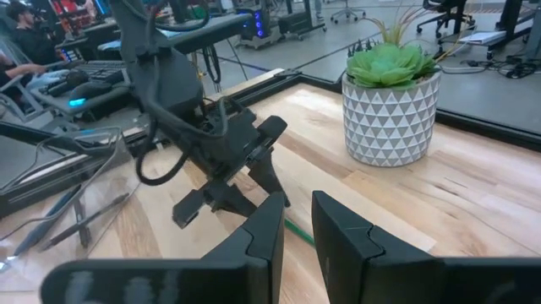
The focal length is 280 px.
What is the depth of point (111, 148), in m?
0.533
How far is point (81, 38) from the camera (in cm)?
316.6
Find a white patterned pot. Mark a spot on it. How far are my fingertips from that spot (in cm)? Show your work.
Where the fingertips would meet: pixel (298, 199), depth: about 10.9 cm
White patterned pot: pixel (390, 115), depth: about 36.6 cm
Ahead = object depth - fingertip depth = 36.6 - 10.9 = 25.7 cm
Right of the fingertips: about 14.7 cm
Down from the fingertips: about -6.9 cm
Total distance = sqrt(ahead^2 + right^2 + down^2) = sqrt(25.7^2 + 14.7^2 + (-6.9)^2) = 30.4 cm
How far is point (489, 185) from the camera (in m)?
0.353
